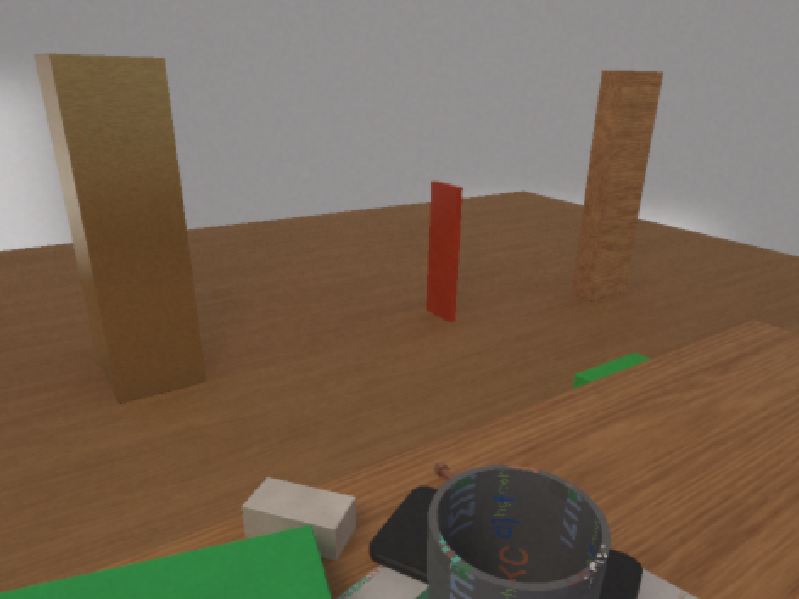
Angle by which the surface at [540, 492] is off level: 89°
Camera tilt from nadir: 69°
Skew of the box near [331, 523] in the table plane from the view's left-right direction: 19°
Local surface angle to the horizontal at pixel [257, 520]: 89°
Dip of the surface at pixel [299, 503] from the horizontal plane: 0°
